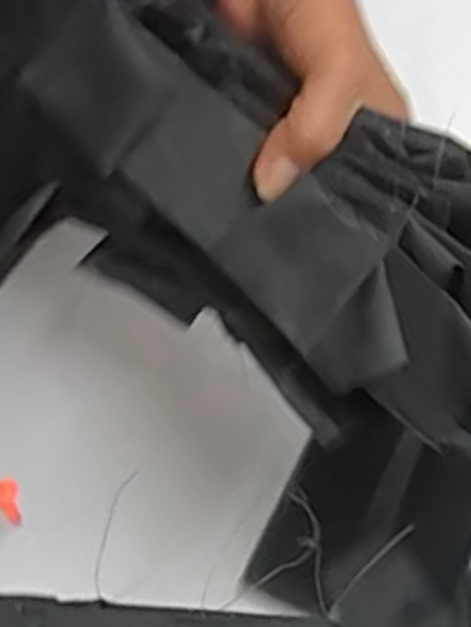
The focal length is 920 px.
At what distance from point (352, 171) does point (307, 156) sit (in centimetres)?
1.8

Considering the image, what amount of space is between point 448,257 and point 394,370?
0.04 metres

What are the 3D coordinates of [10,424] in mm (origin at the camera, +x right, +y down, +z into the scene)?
(-119, 59, 493)

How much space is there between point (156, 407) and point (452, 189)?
0.24 metres

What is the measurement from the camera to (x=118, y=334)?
493 mm

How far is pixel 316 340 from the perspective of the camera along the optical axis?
302mm

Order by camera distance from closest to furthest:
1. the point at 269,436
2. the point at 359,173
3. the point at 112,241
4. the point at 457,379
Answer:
the point at 457,379 < the point at 359,173 < the point at 112,241 < the point at 269,436

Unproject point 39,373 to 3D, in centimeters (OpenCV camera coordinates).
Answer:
(-10.5, 3.2, 49.7)

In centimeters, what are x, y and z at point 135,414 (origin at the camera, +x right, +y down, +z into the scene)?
(-5.3, 5.3, 48.9)

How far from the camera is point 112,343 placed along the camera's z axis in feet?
1.62

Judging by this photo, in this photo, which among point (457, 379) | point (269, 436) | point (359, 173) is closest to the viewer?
point (457, 379)

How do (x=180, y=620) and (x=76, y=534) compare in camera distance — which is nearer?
(x=180, y=620)

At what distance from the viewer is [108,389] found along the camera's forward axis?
0.49 m

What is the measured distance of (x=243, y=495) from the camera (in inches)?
18.47

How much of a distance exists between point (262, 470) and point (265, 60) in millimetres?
221

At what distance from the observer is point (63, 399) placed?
495 mm

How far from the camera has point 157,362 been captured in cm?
48.9

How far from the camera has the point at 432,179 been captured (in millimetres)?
301

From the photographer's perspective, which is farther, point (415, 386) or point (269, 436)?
point (269, 436)

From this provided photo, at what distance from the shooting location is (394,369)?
0.965ft

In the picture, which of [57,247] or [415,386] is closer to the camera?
[415,386]

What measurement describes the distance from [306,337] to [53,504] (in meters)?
0.24

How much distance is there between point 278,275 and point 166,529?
21.0 cm
